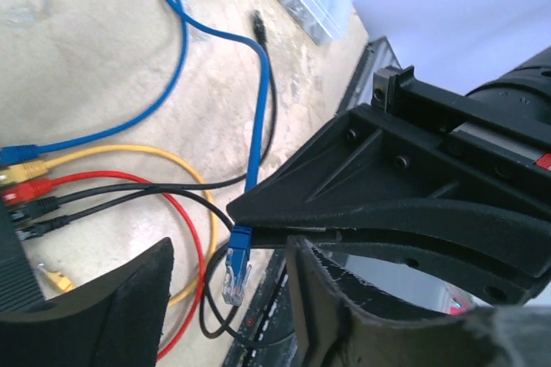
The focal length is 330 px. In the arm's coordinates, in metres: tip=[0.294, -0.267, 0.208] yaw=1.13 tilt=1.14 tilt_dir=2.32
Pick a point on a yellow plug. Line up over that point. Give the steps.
Yellow plug: at (30, 170)
Going straight down, the gripper lands at: (235, 240)
Offset right in the image ≈ -0.067 m
Offset up in the image ≈ 0.050 m
Image right, in the arm's axes = (cos(yaw), sin(yaw)) = (cos(1.13), sin(1.13)) = (0.427, 0.904)
Image up, in the arm's axes = (-sin(yaw), cos(yaw)) = (-0.904, 0.427)
Move = offset right * image right + offset up * image up = -0.067 * (0.427, 0.904) + 0.050 * (-0.904, 0.427) = (-0.074, -0.039) m
Target = tip + move = (0.294, -0.267) + (-0.074, -0.039) = (0.220, -0.306) m
Length of the move = sqrt((-0.074)^2 + (-0.039)^2) = 0.084 m
Lined up before the move (within 0.02 m)? 0.084 >= 0.02, so no
